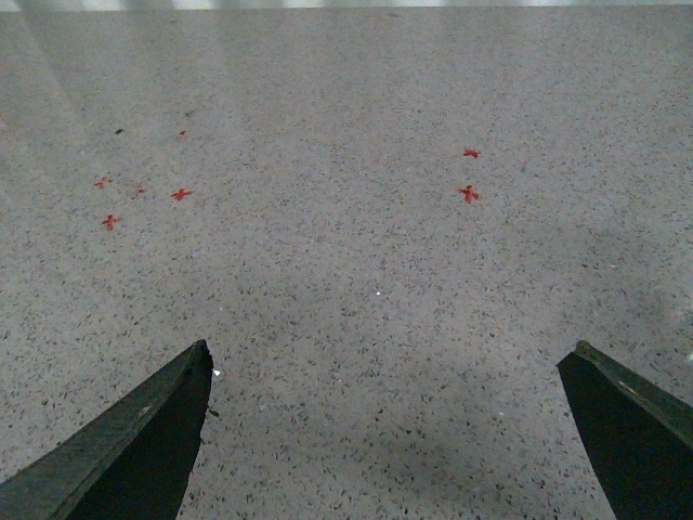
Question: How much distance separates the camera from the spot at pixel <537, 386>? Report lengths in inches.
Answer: 7.9

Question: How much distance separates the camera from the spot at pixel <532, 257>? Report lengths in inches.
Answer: 9.9

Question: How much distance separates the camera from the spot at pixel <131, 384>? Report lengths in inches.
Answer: 8.6

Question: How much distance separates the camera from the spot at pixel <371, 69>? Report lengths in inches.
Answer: 16.5

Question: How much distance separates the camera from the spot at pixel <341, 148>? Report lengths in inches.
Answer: 13.3

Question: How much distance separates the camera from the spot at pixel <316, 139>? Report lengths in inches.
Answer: 13.7

